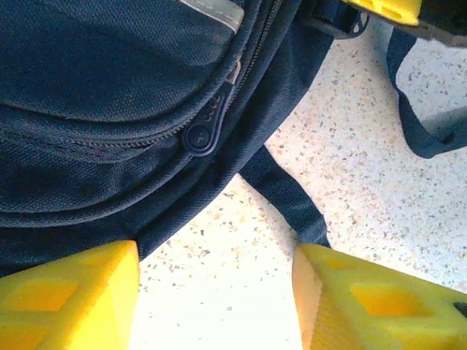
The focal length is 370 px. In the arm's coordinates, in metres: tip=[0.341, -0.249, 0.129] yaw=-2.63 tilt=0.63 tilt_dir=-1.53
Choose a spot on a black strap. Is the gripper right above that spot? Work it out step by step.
Black strap: at (290, 196)
Where the gripper would land: (155, 210)
Offset right in the image ≈ 0.086 m
Offset up in the image ≈ 0.004 m
Image right, in the arm's axes = (cos(yaw), sin(yaw)) = (cos(-2.63), sin(-2.63)) = (-0.872, -0.490)
Image up, in the arm's axes = (-sin(yaw), cos(yaw)) = (0.490, -0.872)
Move = offset right × image right + offset up × image up = 0.086 × (-0.872, -0.490) + 0.004 × (0.490, -0.872) = (-0.073, -0.046) m
Goal = tip + move = (0.341, -0.249) + (-0.073, -0.046) = (0.268, -0.295) m
Length of the move = √((-0.073)² + (-0.046)²) = 0.086 m
Lined up (within 0.02 m)? 0.086 ≥ 0.02, so no
